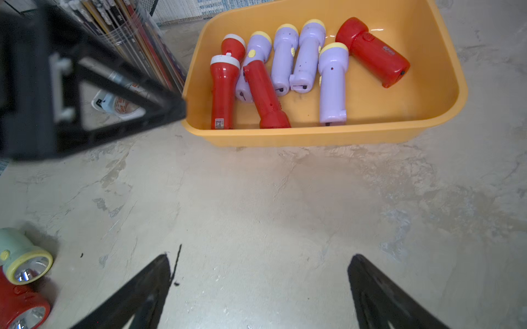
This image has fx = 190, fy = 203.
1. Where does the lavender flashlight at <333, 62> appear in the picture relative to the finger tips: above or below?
Above
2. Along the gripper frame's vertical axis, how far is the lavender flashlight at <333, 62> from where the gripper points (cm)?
Up by 9.0 centimetres
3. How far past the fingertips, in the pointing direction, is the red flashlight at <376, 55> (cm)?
About 25.9 centimetres
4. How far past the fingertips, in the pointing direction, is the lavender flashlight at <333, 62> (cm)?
About 25.9 centimetres
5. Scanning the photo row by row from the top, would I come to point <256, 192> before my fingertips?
Yes
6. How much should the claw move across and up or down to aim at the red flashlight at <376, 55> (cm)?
Right by 17.4 centimetres / up by 9.9 centimetres
